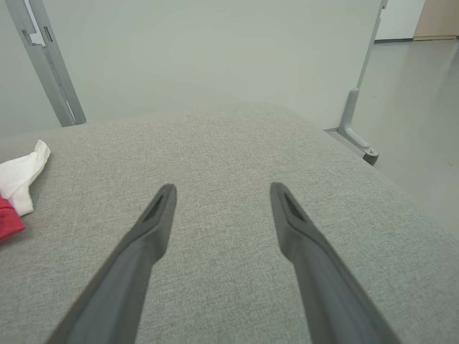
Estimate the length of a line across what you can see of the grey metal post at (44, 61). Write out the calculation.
Actual span ~ 7.6 cm
Endpoints: (33, 66), (61, 54)
Apparent span = sqrt((61 - 33)**2 + (66 - 54)**2) = 30 px
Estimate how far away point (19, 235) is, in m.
0.210
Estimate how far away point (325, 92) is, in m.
0.875
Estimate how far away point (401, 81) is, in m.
2.028
